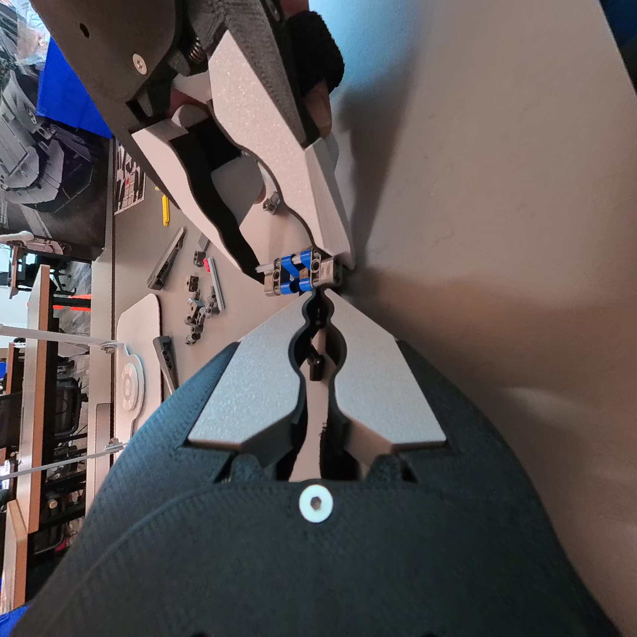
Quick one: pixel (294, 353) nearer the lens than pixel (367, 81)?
yes
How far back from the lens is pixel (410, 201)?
0.134 m
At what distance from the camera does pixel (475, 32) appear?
0.119 m
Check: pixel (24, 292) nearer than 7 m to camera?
yes
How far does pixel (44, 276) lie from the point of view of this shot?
1.347 m
